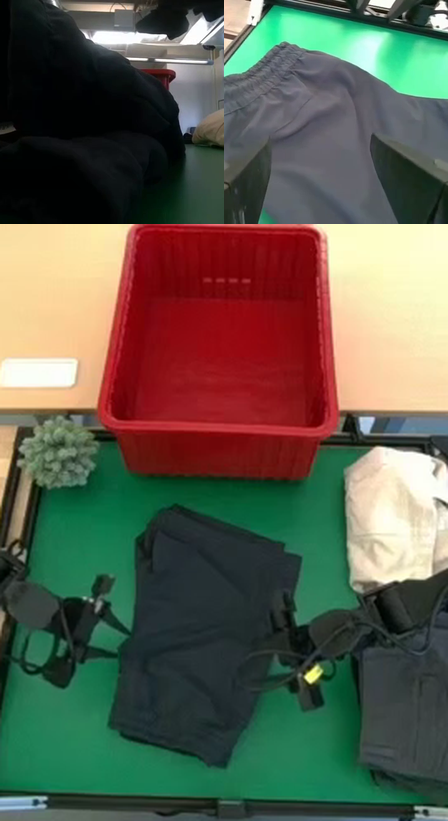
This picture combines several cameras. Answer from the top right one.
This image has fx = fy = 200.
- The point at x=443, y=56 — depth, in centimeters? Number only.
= 47.4
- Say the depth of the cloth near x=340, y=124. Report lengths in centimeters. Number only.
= 28.1
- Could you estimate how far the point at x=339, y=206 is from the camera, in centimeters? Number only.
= 21.2
